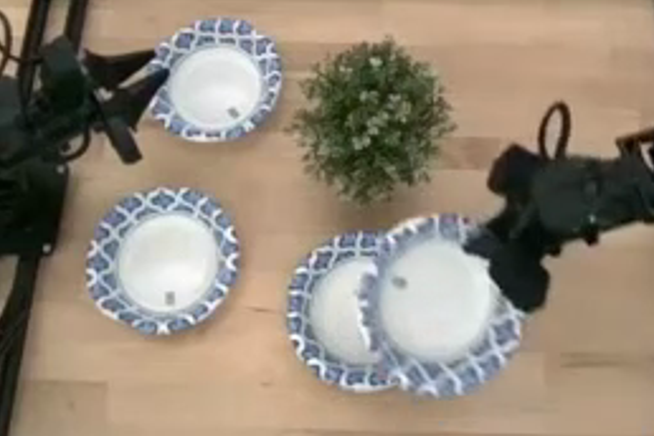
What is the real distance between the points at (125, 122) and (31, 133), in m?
0.106
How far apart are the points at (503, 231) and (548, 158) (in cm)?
11.0
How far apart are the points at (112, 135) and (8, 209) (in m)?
0.192
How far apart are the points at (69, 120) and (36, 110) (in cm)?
3.6
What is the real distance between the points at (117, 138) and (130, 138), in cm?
1.3
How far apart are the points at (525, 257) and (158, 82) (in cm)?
45.4
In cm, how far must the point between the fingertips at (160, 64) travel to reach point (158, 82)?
3.0
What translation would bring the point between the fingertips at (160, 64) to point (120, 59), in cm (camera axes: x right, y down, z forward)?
-4.5, -0.5, -0.8
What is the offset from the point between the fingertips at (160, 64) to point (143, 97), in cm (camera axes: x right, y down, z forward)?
-1.4, 3.9, -2.6
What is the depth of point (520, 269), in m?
0.740
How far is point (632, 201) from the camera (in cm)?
70.4
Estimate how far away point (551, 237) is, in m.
0.781
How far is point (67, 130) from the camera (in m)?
0.884
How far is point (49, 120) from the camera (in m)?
0.866
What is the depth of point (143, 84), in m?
0.912
